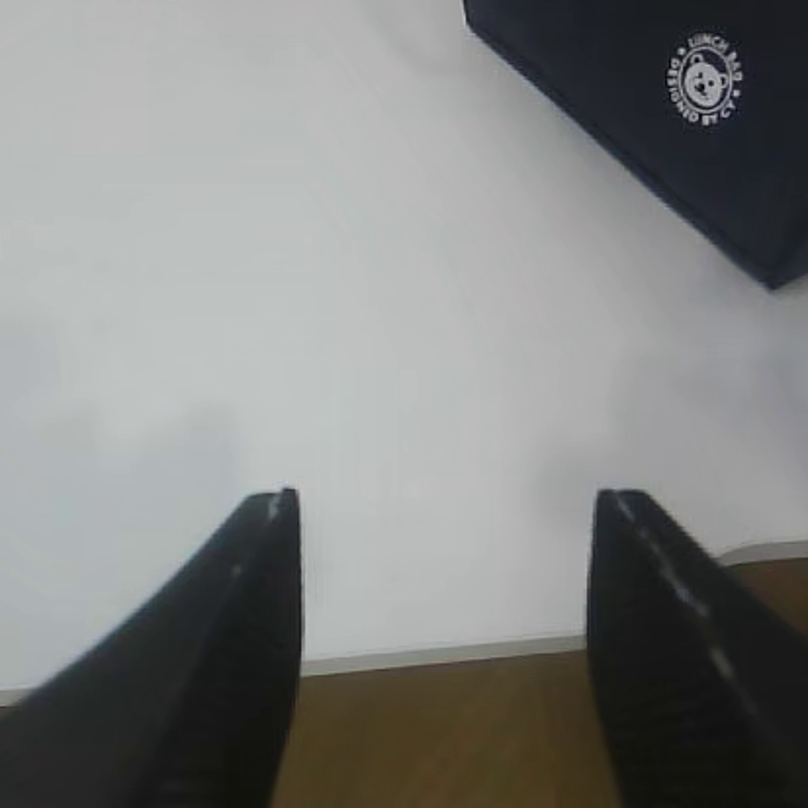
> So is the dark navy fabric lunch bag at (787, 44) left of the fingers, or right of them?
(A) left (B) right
(B) right
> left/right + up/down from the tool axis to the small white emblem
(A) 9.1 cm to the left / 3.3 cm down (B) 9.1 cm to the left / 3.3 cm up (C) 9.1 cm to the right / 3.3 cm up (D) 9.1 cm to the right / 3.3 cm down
(C) 9.1 cm to the right / 3.3 cm up
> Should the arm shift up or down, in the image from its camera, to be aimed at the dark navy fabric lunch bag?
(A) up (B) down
(A) up
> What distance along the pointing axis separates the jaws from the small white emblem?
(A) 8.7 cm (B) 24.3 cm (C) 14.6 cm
(B) 24.3 cm
